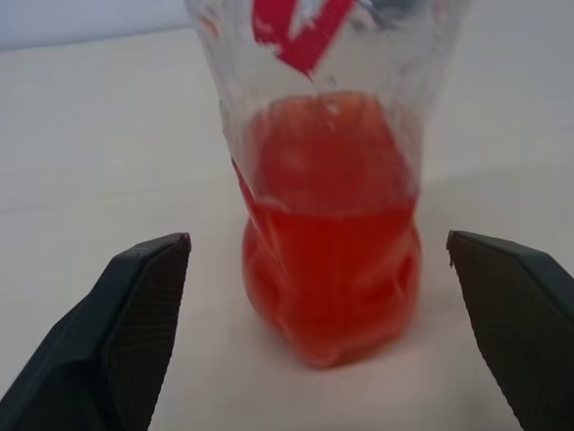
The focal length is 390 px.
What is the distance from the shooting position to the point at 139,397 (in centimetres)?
7.0

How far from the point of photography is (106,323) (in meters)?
0.061

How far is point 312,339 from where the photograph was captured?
0.109 m

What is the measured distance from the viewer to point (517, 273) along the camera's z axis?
0.242 ft

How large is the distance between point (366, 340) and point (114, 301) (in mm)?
72

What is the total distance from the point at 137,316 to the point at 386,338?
7.8 cm

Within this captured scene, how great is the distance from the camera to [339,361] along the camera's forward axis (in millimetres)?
120

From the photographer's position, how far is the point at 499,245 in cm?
8.2

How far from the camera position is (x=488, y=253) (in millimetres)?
84

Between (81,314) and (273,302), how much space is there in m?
0.061

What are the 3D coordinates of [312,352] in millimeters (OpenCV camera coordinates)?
(7, 39, 111)

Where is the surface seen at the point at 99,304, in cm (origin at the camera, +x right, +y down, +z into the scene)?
(-3.2, 1.5, 6.5)

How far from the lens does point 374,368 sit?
11.7cm

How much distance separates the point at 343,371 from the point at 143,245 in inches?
2.87

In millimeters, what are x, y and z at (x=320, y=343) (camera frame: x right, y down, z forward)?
(9, 36, 108)

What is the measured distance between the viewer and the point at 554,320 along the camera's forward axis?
0.212ft
